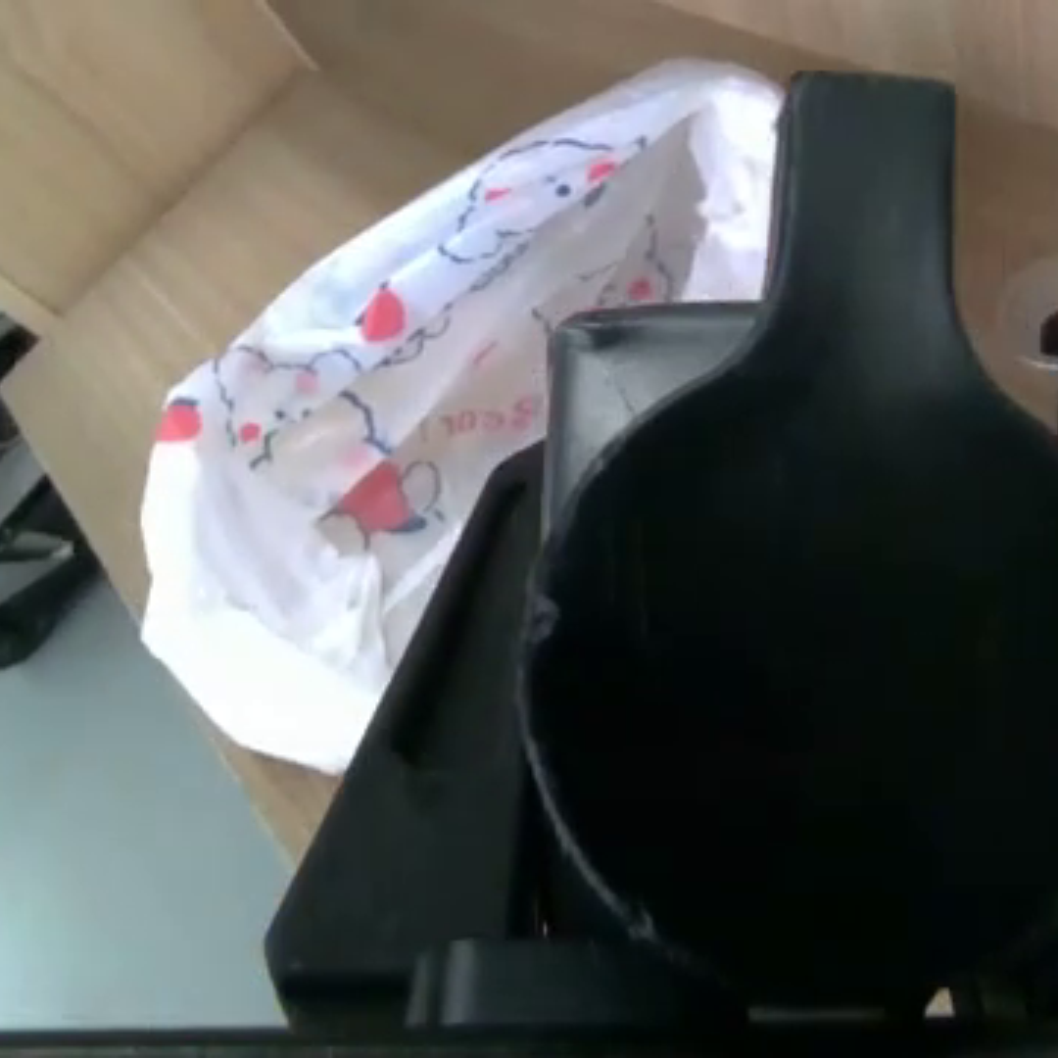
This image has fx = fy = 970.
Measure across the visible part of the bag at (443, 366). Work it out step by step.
Real size ~ 33.4 cm
Edges: (174, 675), (708, 65)
Size in pixels = sqrt((708 - 174)**2 + (675 - 65)**2) = 811 px
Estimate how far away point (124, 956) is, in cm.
123.7
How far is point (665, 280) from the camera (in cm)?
47.8
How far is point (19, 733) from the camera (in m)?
1.496
